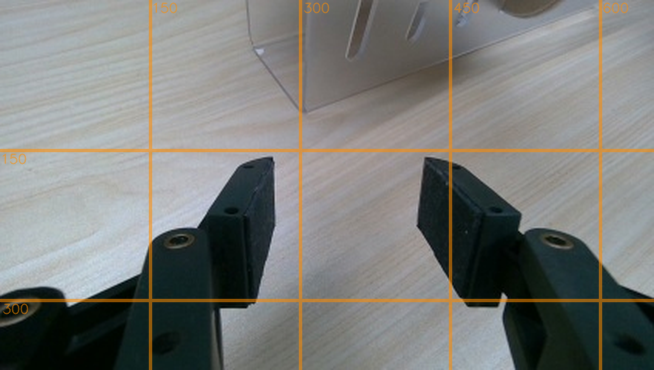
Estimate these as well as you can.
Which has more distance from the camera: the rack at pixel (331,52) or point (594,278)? the rack at pixel (331,52)
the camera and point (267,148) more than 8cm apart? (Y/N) Y
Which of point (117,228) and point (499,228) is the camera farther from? point (117,228)
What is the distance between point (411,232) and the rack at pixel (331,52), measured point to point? ~9.1cm
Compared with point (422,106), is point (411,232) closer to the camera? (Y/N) Y
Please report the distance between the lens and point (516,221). ~7.6cm
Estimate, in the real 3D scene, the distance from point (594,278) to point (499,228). ~2.0cm
